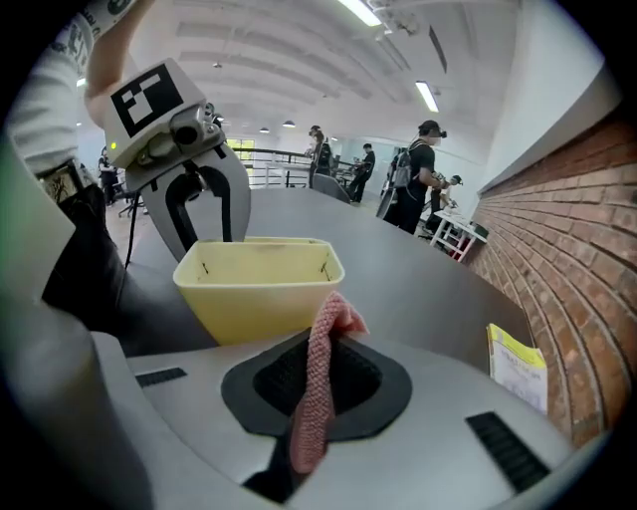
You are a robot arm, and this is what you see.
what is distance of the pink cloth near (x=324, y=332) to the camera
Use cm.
8.3 cm.
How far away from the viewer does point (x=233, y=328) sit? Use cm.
10.5 cm.
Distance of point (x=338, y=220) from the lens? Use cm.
52.2 cm.
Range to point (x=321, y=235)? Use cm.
39.6 cm.
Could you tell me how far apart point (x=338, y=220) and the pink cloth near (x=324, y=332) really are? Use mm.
470 mm.
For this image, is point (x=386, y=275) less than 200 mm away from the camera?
Nope.
